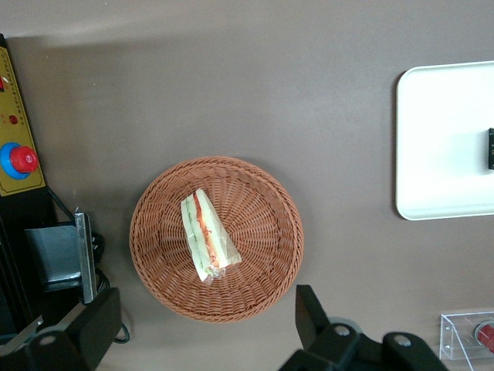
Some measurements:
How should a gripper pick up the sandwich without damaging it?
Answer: Gently, with a light grip
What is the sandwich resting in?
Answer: A round woven basket
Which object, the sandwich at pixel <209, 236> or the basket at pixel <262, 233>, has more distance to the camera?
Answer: the basket
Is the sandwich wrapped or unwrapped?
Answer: The sandwich is wrapped in clear plastic.
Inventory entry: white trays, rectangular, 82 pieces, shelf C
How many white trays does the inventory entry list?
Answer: 82 pieces
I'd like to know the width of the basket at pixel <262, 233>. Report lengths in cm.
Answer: 29.1 centimetres
